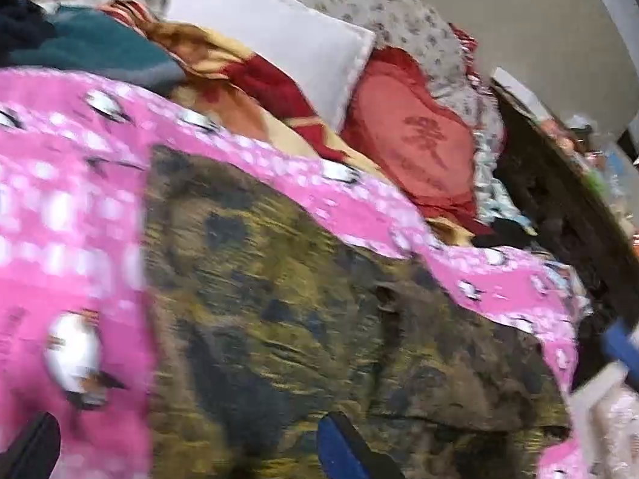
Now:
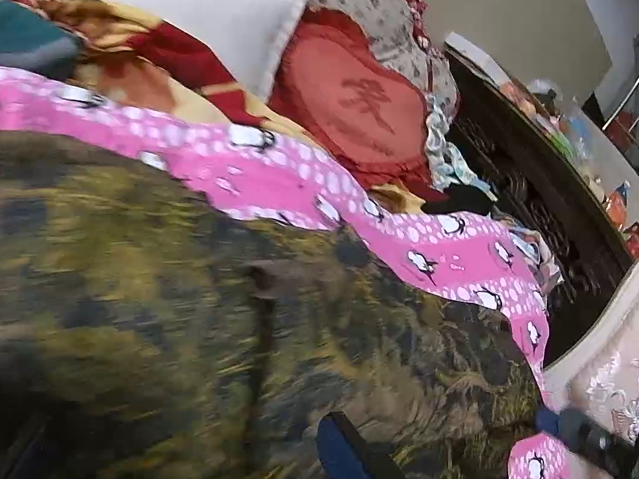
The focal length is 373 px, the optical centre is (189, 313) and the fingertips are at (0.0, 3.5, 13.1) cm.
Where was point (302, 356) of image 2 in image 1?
[414, 353]
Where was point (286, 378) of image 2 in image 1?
[403, 368]
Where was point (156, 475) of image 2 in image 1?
[309, 439]
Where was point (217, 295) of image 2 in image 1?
[356, 305]
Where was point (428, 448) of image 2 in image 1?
[484, 437]
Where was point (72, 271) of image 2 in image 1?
[268, 279]
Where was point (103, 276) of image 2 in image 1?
[286, 284]
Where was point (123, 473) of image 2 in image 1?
[289, 436]
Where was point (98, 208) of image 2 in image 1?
[279, 232]
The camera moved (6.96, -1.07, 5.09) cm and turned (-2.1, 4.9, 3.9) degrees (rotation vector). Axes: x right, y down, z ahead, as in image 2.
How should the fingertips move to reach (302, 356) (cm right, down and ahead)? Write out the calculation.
In image 1: (414, 353)
Lens distortion: too large to triangulate
Depth by eye ≈ 16.5 cm
Right of the camera ≈ 5.2 cm
Down from the camera ≈ 2.0 cm
From the fingertips = (right, down, depth) − fingertips = (5.2, 2.0, 16.5) − (0.0, 3.5, 13.1) = (5.2, -1.5, 3.4) cm
Is that point where the fingertips would close? no
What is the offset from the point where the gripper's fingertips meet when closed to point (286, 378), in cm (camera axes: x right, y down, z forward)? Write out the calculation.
In image 1: (403, 368)
Lens distortion: too large to triangulate
Depth by eye ≈ 16.4 cm
Right of the camera ≈ 4.4 cm
Down from the camera ≈ 3.0 cm
From the fingertips = (right, down, depth) − fingertips = (4.4, 3.0, 16.4) − (0.0, 3.5, 13.1) = (4.4, -0.5, 3.3) cm
Is that point where the fingertips would close? no
